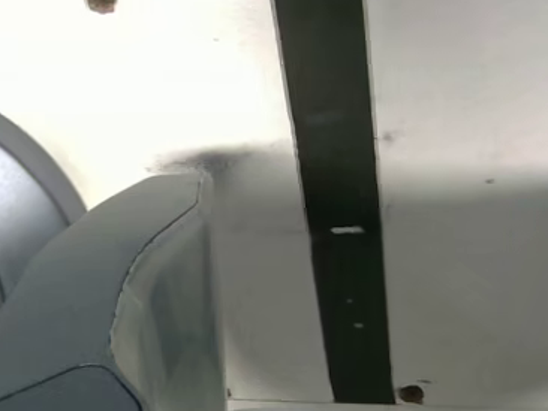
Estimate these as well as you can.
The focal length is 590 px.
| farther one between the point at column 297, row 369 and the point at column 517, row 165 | the point at column 297, row 369 |
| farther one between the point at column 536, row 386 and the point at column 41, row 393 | the point at column 536, row 386 |
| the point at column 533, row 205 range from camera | 6.0 in |
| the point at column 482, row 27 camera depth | 5.3 in |
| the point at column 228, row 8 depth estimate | 5.4 in |
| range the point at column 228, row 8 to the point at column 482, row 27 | 2.2 in |
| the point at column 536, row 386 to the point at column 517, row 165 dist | 3.0 in |
